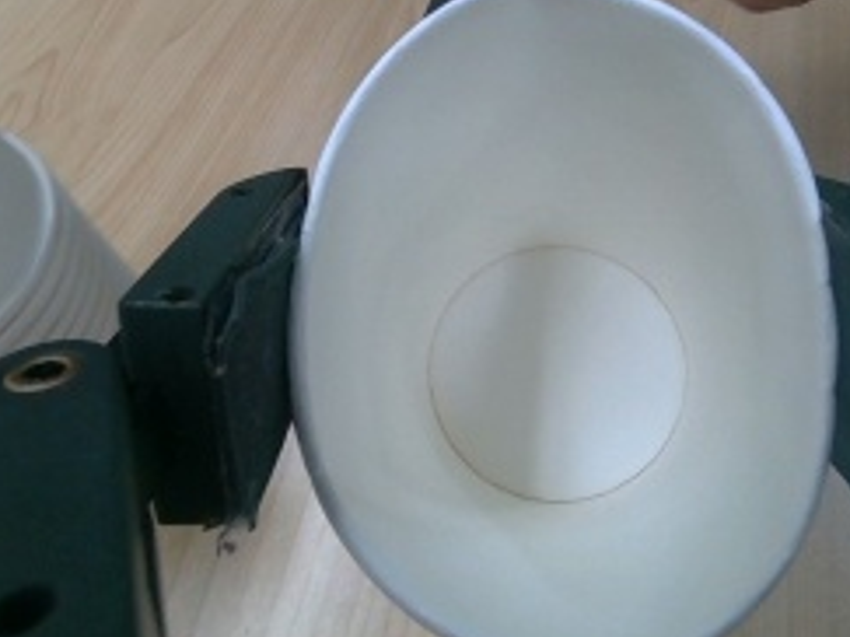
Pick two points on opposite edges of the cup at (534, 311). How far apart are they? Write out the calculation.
True span ≈ 6.1 cm
Endpoints: (295, 311), (830, 311)
Span in the image = 830 - 295 = 535 px
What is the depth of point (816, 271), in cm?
8.6
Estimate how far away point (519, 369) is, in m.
0.129
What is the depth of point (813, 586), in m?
0.210
